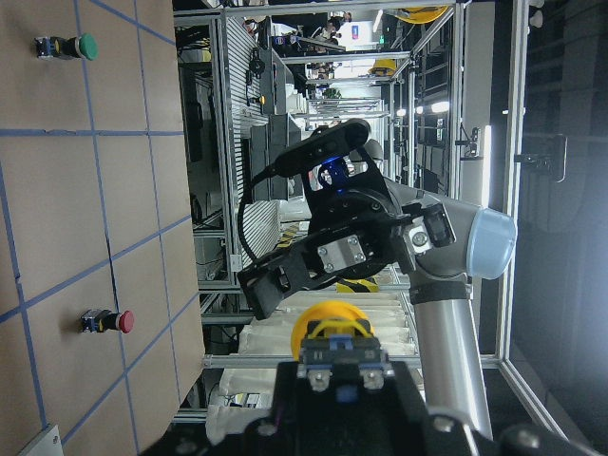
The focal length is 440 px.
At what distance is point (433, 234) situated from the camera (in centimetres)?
29.5

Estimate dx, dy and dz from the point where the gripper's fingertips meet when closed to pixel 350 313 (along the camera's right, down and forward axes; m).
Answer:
(0.008, -0.019, 0.044)

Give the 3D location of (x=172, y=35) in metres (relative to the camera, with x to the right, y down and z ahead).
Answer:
(-0.360, -0.522, 1.183)

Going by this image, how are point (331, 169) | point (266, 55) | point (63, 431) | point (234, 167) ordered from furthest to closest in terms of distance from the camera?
point (266, 55), point (234, 167), point (63, 431), point (331, 169)

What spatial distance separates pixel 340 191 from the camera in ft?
1.177

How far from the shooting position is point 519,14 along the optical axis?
1155mm

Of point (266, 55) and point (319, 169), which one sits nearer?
point (319, 169)

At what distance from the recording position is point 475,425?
504 mm

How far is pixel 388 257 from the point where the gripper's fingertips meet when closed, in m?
0.154

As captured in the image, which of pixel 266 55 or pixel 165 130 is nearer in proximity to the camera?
pixel 165 130

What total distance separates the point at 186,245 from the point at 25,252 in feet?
2.121

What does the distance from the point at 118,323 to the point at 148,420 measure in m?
0.376

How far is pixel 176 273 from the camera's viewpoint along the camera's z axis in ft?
3.901

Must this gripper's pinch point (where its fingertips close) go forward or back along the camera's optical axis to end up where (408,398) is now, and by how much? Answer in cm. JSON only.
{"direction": "back", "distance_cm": 3.1}

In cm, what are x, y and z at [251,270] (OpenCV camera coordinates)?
(-4.0, 2.9, 31.7)

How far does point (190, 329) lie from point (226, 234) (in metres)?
0.727

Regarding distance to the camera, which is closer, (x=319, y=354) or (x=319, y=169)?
(x=319, y=354)

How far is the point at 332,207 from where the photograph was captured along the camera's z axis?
13.59 inches

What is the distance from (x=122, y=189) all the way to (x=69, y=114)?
20.3cm

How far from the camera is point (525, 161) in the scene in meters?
1.248

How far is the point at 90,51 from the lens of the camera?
662mm

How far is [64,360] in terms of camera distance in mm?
706

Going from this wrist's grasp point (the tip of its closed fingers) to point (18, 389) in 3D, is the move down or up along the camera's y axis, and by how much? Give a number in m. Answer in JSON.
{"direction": "down", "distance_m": 0.164}

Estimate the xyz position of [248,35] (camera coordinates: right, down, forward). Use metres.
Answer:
(-0.289, -0.967, 2.192)

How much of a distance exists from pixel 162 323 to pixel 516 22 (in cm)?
120.5

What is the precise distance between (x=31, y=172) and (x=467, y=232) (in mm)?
600

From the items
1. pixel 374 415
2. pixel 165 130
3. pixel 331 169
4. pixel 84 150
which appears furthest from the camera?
pixel 165 130
